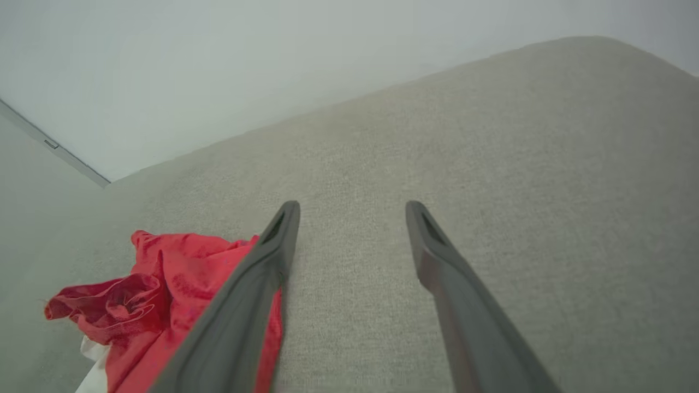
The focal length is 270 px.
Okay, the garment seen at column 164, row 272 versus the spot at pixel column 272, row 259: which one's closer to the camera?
The spot at pixel column 272, row 259
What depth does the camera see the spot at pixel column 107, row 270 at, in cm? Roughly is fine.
Approximately 36cm
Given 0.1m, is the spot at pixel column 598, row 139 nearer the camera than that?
No
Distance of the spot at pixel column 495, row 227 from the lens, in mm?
Approximately 215mm
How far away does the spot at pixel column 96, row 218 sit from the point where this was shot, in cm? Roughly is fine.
Approximately 50cm
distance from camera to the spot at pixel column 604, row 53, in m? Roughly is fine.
Approximately 0.33m
